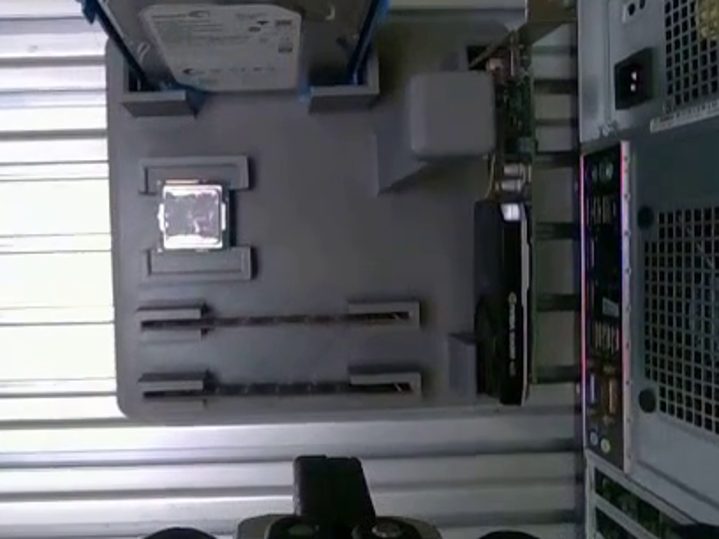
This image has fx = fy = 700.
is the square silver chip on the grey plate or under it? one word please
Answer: on
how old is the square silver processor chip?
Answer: can't tell from the photo.
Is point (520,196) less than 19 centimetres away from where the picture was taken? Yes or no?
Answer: no
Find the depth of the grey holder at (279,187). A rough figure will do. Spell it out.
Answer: thirty-seven centimetres
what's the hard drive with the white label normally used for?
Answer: it's used to store files and data for a computer.
